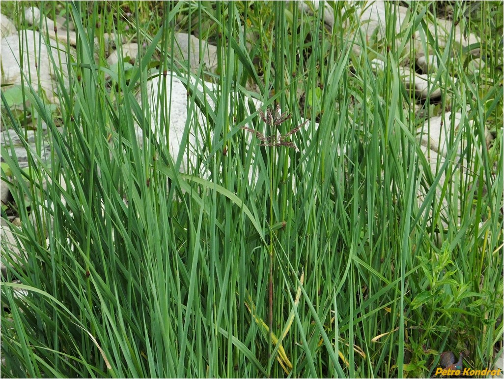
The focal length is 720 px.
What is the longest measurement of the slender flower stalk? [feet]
Approx. 1.5 feet

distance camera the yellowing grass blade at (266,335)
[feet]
Approx. 4.6 feet

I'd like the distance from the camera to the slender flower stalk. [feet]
Approx. 4.0 feet

